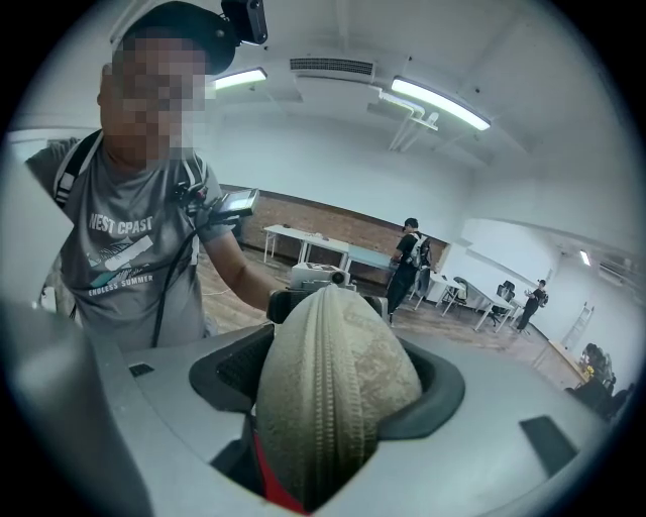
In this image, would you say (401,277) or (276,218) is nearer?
(401,277)

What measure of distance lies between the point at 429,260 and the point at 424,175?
6.424 feet

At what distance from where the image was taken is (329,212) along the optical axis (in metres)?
3.40

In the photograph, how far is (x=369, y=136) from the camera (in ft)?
8.64

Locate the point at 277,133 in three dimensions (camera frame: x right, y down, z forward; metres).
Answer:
(-1.077, -2.838, 2.899)

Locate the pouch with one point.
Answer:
(333, 389)

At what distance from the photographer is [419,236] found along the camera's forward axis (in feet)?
6.97

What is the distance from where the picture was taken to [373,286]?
11.975ft

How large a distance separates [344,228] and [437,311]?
3048 mm

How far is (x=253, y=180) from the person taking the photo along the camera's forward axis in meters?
3.35

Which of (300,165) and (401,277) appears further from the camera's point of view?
(300,165)

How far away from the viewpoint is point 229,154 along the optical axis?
3212 millimetres

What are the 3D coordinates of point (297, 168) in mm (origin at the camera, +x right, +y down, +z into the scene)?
(-584, -1960, 3106)

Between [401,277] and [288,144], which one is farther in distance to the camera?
[288,144]

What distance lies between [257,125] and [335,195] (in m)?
2.67

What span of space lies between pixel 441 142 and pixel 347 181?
6.889 ft

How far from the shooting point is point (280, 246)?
3.83 meters

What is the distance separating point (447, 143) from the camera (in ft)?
6.37
